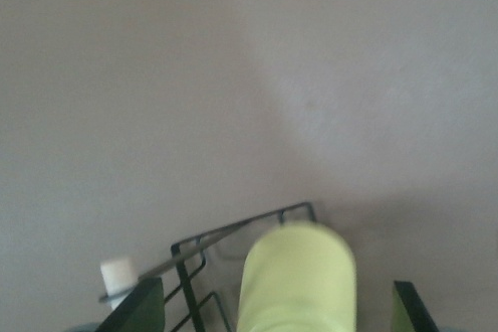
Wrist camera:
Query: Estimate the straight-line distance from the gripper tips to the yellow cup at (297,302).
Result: around 0.9 centimetres
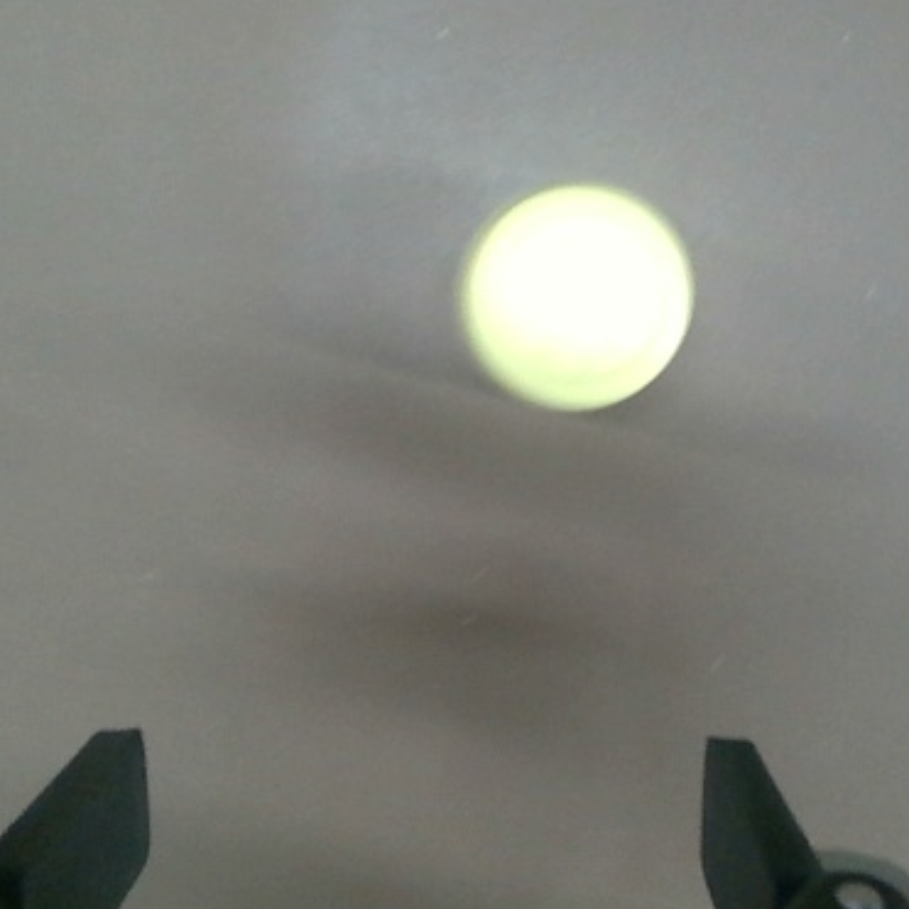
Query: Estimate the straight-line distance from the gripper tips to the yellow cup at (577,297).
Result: around 11.8 centimetres
